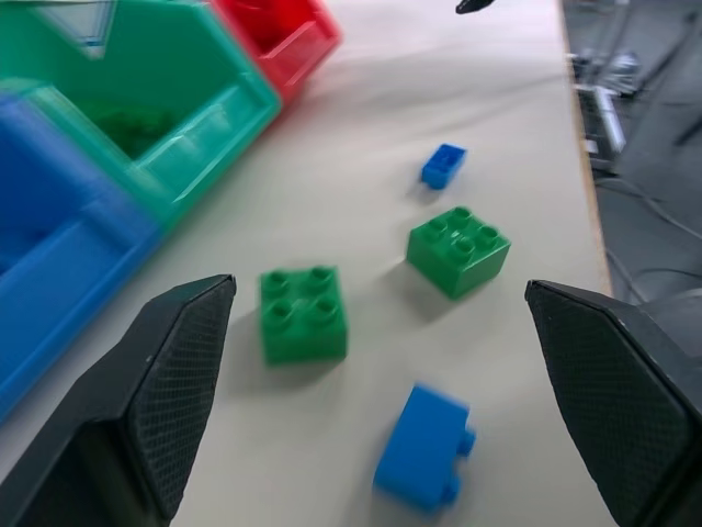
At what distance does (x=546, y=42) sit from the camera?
15.81 inches

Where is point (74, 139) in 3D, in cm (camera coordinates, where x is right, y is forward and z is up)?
(-10.5, 16.2, 4.8)

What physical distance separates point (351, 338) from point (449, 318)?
0.043 m

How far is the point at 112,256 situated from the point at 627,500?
16.9 cm

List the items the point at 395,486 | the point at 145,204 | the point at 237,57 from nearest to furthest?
1. the point at 395,486
2. the point at 145,204
3. the point at 237,57

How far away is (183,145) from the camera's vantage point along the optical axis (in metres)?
0.203

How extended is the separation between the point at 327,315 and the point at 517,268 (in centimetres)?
10.1

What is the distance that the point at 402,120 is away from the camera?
30.2cm

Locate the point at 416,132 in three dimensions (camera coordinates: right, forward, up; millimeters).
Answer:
(44, 290, 89)

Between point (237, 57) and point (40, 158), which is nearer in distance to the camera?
point (40, 158)

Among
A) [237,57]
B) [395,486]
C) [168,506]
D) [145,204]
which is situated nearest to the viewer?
[168,506]

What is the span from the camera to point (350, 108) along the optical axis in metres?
0.313

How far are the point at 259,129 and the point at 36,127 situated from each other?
0.375 ft

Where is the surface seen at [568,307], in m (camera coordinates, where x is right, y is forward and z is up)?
(0.043, 0.085, -0.009)

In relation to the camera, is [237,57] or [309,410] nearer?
[309,410]

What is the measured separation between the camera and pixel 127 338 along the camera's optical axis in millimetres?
69

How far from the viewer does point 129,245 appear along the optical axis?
0.167 meters

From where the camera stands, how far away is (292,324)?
0.533 feet

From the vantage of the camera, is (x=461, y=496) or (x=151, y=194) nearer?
(x=461, y=496)

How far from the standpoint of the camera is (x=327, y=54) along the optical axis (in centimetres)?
32.2

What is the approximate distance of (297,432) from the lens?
0.494 feet

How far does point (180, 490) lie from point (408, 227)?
0.177m

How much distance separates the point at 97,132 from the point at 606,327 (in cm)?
18.5
